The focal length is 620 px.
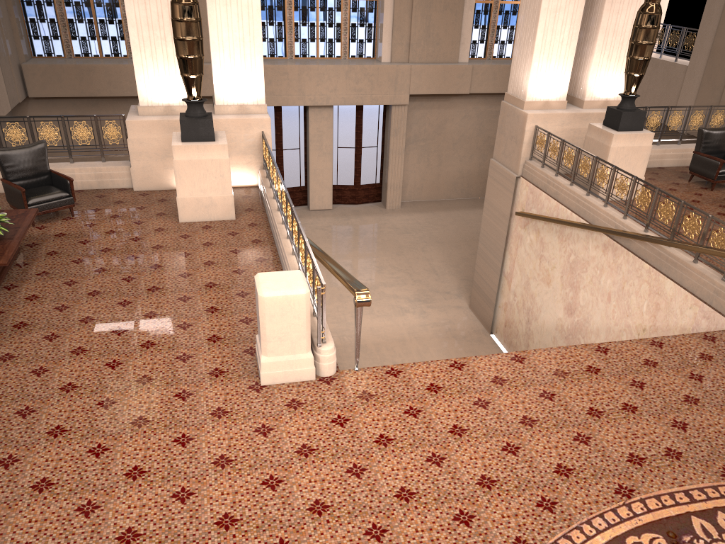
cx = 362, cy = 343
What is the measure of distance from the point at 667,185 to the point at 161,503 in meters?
9.25

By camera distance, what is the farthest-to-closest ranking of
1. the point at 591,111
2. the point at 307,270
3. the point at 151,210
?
the point at 591,111 > the point at 151,210 > the point at 307,270

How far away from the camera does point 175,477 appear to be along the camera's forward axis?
13.5 ft

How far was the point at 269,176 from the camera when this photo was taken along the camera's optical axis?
8.38m

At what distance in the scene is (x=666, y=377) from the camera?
5.30 meters

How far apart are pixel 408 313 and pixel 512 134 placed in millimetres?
3807

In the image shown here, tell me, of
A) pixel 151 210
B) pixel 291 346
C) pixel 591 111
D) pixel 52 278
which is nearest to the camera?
pixel 291 346

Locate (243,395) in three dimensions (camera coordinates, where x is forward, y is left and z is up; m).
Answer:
(4.88, 0.93, -0.41)

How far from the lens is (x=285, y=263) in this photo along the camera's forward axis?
656 centimetres

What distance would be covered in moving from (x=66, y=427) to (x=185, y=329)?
1512 mm

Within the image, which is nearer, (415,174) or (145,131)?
(145,131)

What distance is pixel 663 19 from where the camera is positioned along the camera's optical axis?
14470 millimetres

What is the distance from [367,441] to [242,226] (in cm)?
432

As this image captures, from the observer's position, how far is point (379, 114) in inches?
640

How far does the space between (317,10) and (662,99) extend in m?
8.24

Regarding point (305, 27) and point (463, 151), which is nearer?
point (305, 27)

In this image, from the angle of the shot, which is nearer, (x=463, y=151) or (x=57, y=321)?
(x=57, y=321)

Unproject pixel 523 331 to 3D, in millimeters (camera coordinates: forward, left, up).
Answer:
(10482, -2707, 210)

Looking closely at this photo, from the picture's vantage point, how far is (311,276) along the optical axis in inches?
214

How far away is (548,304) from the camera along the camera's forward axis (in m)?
9.60

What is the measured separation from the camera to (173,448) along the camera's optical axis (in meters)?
4.34

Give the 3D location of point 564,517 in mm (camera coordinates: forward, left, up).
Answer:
(3927, -1272, -1094)

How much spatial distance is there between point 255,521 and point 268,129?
6545 mm
